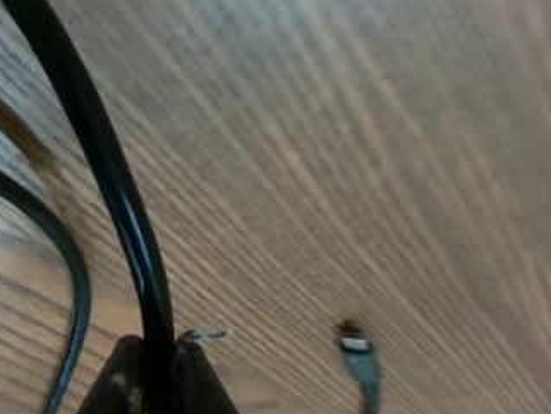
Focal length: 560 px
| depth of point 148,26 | 112 millimeters |
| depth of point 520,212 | 188 millimeters |
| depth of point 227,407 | 70 millimeters |
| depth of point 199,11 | 113 millimeters |
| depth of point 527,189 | 182 millimeters |
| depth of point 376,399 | 247 millimeters |
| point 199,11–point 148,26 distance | 11 millimeters |
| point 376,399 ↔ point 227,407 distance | 191 millimeters |
